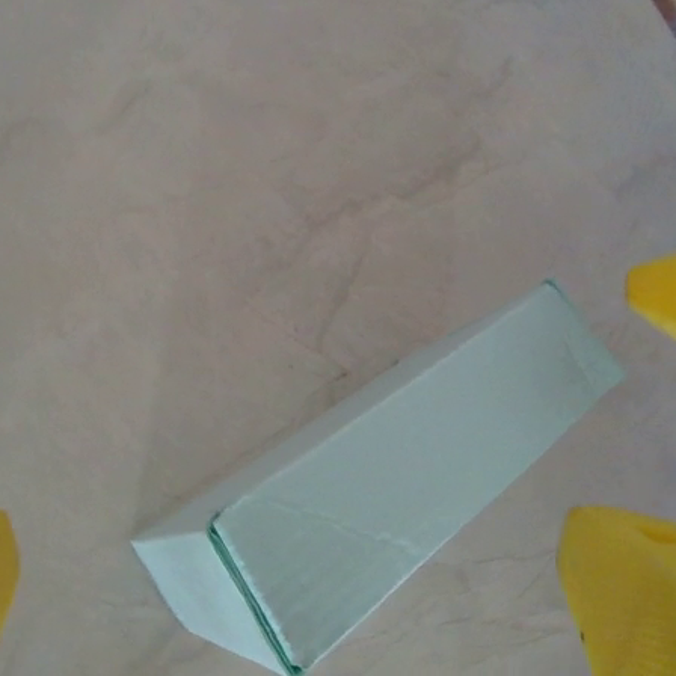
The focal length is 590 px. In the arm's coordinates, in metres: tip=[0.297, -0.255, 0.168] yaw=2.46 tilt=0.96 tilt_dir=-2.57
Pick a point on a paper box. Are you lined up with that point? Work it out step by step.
Paper box: pixel (281, 559)
Going straight down, the gripper lands at: (186, 558)
Error right in the image ≈ 0.020 m
Error up in the image ≈ -0.001 m
Image right, in the arm's axes = (cos(yaw), sin(yaw)) = (cos(2.46), sin(2.46)) = (-0.777, 0.630)
Image up, in the arm's axes = (-sin(yaw), cos(yaw)) = (-0.630, -0.777)
Move = error right × image right + error up × image up = 0.020 × (-0.777, 0.630) + (-0.001) × (-0.630, -0.777) = (-0.015, 0.013) m
Goal = tip + move = (0.297, -0.255) + (-0.015, 0.013) = (0.282, -0.242) m
Distance to move = √((-0.015)² + 0.013²) = 0.01985 m
Lined up (within 0.02 m)? 0.01985 < 0.02, so yes
